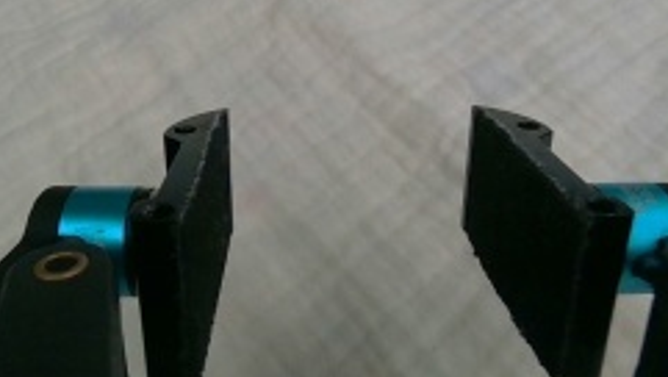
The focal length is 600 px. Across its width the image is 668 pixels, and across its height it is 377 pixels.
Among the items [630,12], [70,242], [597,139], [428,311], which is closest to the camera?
[70,242]

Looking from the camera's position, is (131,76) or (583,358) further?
(131,76)

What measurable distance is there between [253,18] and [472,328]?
0.113 metres

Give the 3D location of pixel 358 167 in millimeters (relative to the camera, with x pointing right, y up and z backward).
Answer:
(6, 6, -160)

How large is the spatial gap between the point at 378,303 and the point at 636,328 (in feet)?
0.175

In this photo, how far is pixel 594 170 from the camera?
158mm

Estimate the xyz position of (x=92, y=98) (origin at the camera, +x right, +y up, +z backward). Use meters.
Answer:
(-0.073, 0.027, -0.174)

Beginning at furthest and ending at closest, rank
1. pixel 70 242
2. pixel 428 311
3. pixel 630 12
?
pixel 630 12
pixel 428 311
pixel 70 242

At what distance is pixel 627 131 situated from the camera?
16.3 centimetres

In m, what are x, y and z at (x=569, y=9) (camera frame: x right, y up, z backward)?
(0.071, 0.054, -0.184)

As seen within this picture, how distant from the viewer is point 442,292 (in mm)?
144

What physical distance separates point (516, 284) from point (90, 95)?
13.7cm

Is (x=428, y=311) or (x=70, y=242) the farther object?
(x=428, y=311)

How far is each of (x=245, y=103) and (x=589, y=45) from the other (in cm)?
10.1

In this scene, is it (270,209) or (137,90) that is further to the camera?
(137,90)

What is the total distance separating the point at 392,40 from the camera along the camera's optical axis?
181 millimetres

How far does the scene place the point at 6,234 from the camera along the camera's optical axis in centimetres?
15.4

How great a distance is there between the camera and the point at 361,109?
169mm

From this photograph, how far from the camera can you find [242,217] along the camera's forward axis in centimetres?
15.4

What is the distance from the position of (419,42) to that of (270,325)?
0.307 ft

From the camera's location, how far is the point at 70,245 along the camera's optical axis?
70 millimetres

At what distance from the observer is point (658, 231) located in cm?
7.8

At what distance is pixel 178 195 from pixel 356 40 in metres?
0.118
